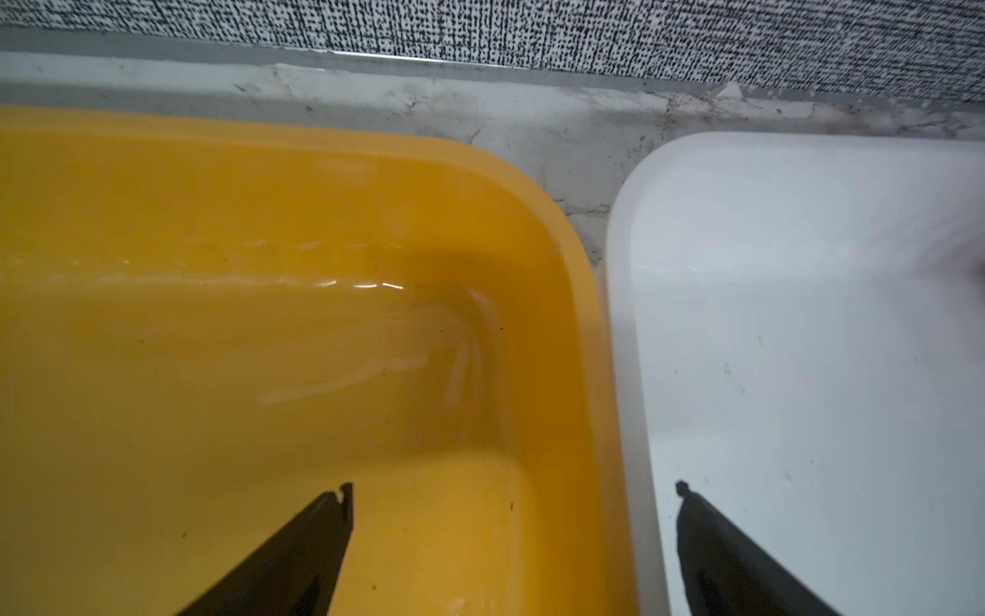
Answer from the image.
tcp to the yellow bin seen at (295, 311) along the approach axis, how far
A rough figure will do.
7 cm

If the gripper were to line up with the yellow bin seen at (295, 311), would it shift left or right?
left

